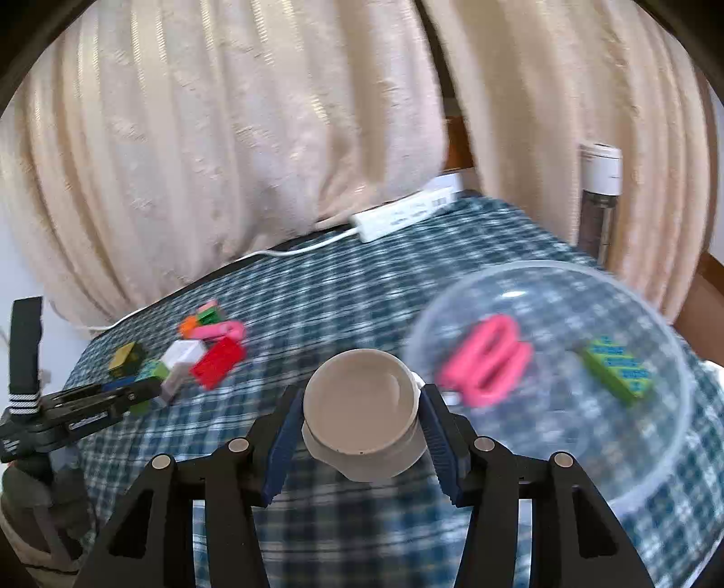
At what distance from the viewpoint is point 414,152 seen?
35.6 cm

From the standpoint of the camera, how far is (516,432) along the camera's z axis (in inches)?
5.99

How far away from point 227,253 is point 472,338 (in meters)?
0.531

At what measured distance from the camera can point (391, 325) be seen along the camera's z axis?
26.8 centimetres

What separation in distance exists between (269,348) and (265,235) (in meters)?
0.319

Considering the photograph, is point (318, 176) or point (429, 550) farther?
point (318, 176)

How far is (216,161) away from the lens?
1.352 feet

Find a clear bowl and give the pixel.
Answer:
(670, 362)

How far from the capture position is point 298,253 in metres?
0.485

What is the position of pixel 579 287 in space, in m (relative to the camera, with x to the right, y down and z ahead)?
(0.214, -0.030, 0.216)

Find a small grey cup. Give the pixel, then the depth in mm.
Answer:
(360, 407), 113 mm

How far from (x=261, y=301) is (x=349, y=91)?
1.308 feet

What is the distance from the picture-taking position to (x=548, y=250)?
0.288 m

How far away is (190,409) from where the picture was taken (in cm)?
24.9

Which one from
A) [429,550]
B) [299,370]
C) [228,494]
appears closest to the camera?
[228,494]

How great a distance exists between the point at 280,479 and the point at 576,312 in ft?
0.877

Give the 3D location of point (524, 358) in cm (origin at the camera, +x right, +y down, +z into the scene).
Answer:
(11.7, 2.9, 17.8)

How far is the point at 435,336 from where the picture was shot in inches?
8.86

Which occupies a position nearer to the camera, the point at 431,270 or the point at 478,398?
the point at 478,398
